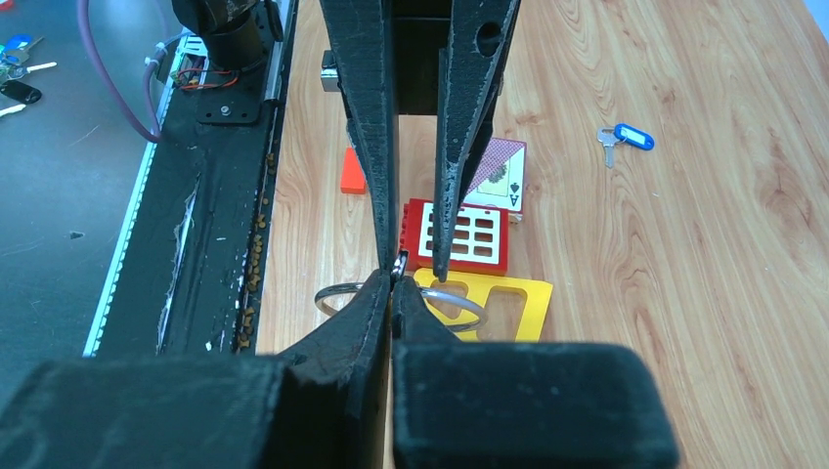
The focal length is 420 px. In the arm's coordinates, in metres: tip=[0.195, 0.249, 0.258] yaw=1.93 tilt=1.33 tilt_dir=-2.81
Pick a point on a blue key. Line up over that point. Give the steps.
Blue key: at (632, 136)
Where the gripper would land: (386, 372)
Gap right in the picture ~ 0.274 m
Gap up in the picture ~ 0.256 m
Picture right, in the arm's axes = (cos(yaw), sin(yaw)) = (cos(1.93), sin(1.93)) = (-0.352, 0.936)
Picture up, in the arm's axes = (-sin(yaw), cos(yaw)) = (-0.936, -0.352)
Move = gap right * picture right + gap up * picture up = 0.274 * (-0.352, 0.936) + 0.256 * (-0.936, -0.352) = (-0.336, 0.166) m
New position = tip + move = (0.195, 0.249) + (-0.336, 0.166) = (-0.141, 0.415) m
Length of the move = sqrt((-0.336)**2 + 0.166**2) = 0.375 m
Lined up to begin with (within 0.02 m)? 0.375 >= 0.02, so no
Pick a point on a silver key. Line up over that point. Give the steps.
Silver key: at (605, 136)
Where the gripper would land: (386, 372)
Gap right in the picture ~ 0.247 m
Gap up in the picture ~ 0.259 m
Picture right, in the arm's axes = (cos(yaw), sin(yaw)) = (cos(1.93), sin(1.93)) = (-0.352, 0.936)
Picture up, in the arm's axes = (-sin(yaw), cos(yaw)) = (-0.936, -0.352)
Move = gap right * picture right + gap up * picture up = 0.247 * (-0.352, 0.936) + 0.259 * (-0.936, -0.352) = (-0.329, 0.140) m
New position = tip + move = (0.195, 0.249) + (-0.329, 0.140) = (-0.134, 0.389) m
Length of the move = sqrt((-0.329)**2 + 0.140**2) = 0.358 m
Lined up to begin with (within 0.02 m)? 0.358 >= 0.02, so no
